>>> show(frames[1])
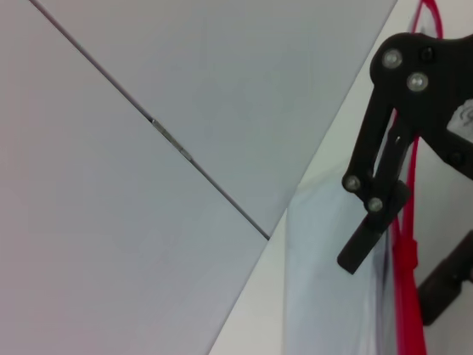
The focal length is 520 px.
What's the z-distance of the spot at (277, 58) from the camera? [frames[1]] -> About 47.3 cm.
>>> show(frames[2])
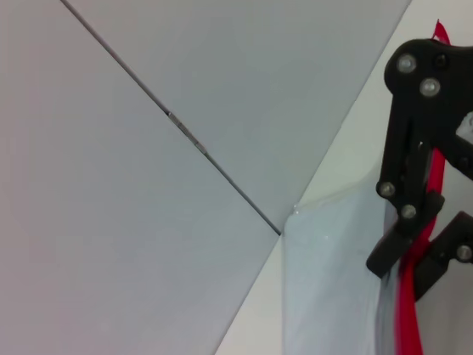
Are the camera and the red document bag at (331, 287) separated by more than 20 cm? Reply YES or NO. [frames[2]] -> YES.
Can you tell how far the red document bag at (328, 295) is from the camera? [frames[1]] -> Maybe 40.6 cm.
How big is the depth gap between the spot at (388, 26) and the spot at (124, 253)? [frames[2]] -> Depth difference is 20.1 cm.
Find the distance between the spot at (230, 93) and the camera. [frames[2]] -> 43.0 cm or so.
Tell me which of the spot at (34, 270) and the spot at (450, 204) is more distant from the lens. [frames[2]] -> The spot at (450, 204) is farther.
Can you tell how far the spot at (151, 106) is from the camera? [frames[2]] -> It's about 38.0 cm away.
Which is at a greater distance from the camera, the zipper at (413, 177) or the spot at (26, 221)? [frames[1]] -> It would be the zipper at (413, 177).
